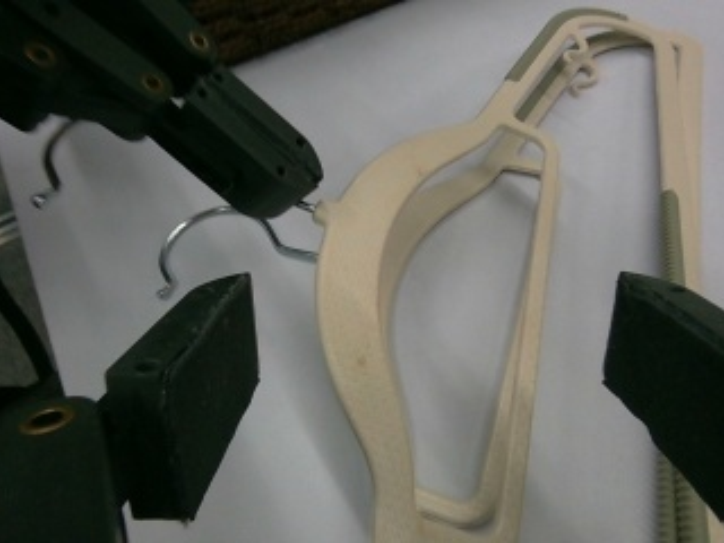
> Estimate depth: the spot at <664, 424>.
3.1 inches
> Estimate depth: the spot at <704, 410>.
2.8 inches
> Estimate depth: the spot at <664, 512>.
5.2 inches
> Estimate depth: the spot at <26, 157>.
10.2 inches
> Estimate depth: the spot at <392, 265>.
7.4 inches
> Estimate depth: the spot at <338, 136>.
9.7 inches
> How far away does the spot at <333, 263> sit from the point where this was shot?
5.4 inches
